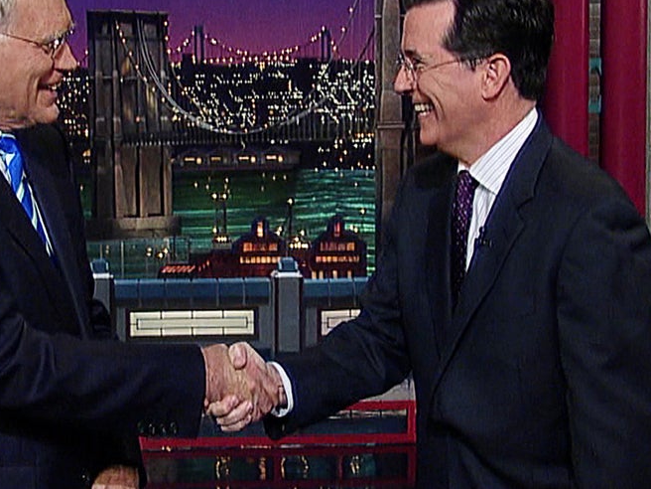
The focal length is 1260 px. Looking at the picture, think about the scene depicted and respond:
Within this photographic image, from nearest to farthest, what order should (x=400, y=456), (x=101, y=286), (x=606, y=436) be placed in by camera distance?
(x=606, y=436) → (x=400, y=456) → (x=101, y=286)

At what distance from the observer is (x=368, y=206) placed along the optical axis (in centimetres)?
683

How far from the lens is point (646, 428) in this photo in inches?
62.3

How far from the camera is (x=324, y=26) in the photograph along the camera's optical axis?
6.71 meters

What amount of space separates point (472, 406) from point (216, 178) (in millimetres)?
5270

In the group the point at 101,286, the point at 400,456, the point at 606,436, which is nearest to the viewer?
the point at 606,436

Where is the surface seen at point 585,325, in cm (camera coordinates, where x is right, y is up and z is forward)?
(31, -10, 156)

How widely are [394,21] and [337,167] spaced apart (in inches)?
32.3

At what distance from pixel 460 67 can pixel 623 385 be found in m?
0.48

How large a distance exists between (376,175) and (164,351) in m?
5.02

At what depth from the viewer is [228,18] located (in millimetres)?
6751

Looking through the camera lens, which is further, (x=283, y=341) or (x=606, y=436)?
(x=283, y=341)

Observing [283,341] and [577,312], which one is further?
[283,341]

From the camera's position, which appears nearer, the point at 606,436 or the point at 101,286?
the point at 606,436

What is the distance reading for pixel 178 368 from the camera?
1681mm

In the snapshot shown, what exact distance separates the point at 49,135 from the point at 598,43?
3.47 metres

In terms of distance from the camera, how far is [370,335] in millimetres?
2046

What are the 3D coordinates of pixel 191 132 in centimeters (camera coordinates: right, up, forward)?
(-73, 61, 684)

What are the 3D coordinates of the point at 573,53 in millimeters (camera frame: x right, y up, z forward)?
(959, 742, 4977)

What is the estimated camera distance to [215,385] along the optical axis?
5.76ft

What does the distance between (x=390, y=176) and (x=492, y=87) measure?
4.88m

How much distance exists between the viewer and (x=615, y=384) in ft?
5.09

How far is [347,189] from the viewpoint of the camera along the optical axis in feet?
22.3
